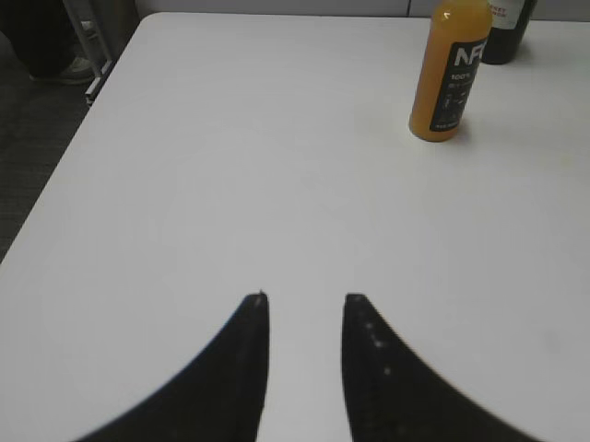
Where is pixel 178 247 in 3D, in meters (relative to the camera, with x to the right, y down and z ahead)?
(-0.112, 0.037, 0.423)

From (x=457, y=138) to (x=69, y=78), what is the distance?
2.04m

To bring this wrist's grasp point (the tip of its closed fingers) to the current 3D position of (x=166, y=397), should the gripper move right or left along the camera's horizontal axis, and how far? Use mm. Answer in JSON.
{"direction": "left", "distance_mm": 23}

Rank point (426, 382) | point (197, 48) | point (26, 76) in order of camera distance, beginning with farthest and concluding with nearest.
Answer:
point (26, 76) → point (197, 48) → point (426, 382)

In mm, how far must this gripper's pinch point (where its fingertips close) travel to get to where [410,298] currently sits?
276

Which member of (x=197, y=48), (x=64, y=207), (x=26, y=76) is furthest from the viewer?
(x=26, y=76)

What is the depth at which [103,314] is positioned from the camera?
38.0 cm

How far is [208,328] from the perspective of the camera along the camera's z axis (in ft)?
1.21

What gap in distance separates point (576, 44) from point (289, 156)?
0.44 metres

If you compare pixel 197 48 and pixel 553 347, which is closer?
pixel 553 347

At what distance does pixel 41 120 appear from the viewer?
6.123 feet

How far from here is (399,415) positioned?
6.8cm

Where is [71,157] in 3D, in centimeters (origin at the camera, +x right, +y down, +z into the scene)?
(-25.7, -5.8, 51.7)

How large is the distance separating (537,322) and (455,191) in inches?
5.75

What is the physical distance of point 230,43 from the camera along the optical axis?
0.67m

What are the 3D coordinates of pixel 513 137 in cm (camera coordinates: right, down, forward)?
(23.8, -7.8, 50.4)

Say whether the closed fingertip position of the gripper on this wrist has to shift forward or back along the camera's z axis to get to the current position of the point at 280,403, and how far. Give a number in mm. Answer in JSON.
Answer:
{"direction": "forward", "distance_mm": 207}

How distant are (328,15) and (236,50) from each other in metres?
0.17

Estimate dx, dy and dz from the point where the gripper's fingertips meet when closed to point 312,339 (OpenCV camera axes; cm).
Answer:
(1.0, 7.1, 23.8)

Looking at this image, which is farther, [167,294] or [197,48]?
[197,48]

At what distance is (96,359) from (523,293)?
346mm

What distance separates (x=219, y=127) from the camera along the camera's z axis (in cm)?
53.9

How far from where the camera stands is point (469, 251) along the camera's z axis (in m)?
0.41

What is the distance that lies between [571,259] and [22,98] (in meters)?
2.20

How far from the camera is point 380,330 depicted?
0.10 m

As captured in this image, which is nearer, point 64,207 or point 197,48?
point 64,207

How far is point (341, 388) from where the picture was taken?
332 millimetres
